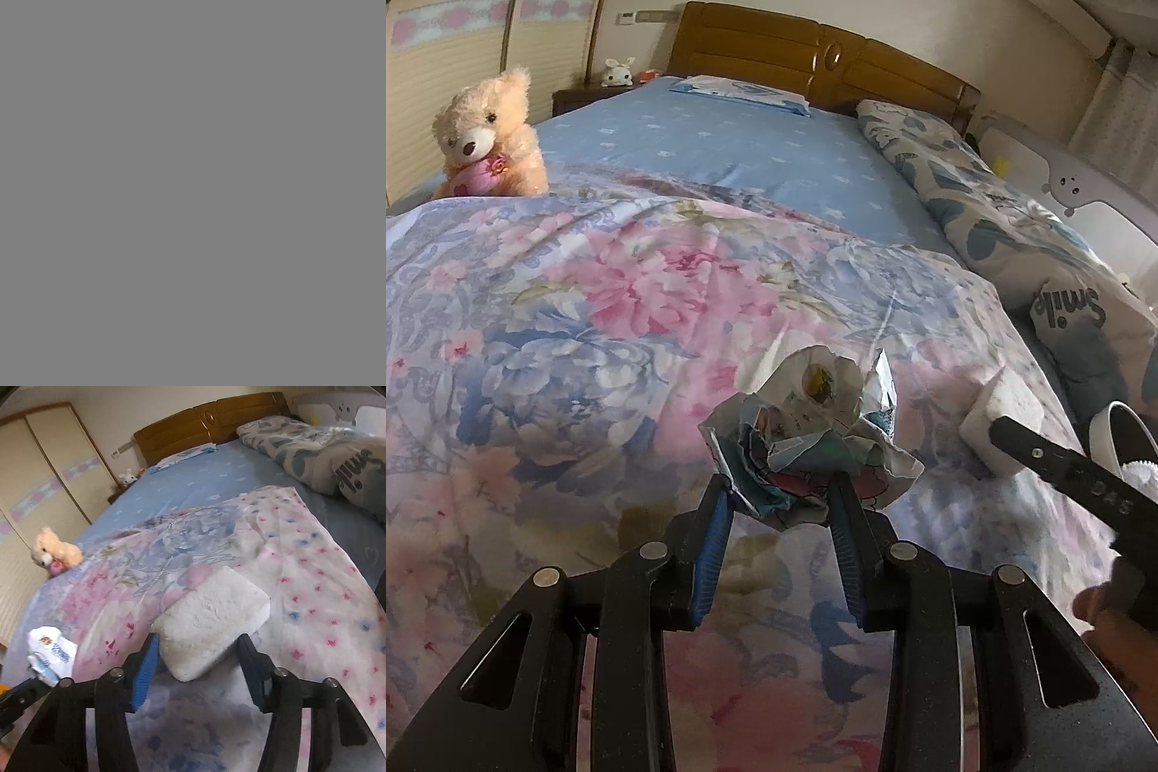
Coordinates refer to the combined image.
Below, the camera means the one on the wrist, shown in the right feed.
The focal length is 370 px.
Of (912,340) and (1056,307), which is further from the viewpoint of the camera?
(1056,307)

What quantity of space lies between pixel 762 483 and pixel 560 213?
0.319 meters

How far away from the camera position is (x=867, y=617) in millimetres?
62

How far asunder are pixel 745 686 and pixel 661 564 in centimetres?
8.6

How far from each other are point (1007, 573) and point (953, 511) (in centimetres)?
13.4

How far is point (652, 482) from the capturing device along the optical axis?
15.4 centimetres

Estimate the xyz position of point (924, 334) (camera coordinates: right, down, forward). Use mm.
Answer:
(125, -42, 280)

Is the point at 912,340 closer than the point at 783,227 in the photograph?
Yes

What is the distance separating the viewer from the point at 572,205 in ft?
0.946

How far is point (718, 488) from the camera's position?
0.355ft

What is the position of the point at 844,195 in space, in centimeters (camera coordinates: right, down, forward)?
(15.2, -40.6, 69.5)

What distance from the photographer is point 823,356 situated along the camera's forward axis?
0.127 metres

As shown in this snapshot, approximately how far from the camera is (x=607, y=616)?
5.4 centimetres

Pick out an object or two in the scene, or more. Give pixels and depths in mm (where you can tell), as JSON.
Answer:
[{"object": "wooden headboard", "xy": [824, 59]}, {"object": "teddy bear", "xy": [485, 143]}, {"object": "flowered quilt", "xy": [557, 332], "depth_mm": 194}, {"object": "leaf-print pillow", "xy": [1061, 278], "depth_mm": 408}]

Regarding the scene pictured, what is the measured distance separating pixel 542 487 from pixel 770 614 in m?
0.113

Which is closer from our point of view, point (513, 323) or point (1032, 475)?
point (513, 323)

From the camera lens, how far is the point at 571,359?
18.5cm

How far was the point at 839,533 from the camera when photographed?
0.095 meters
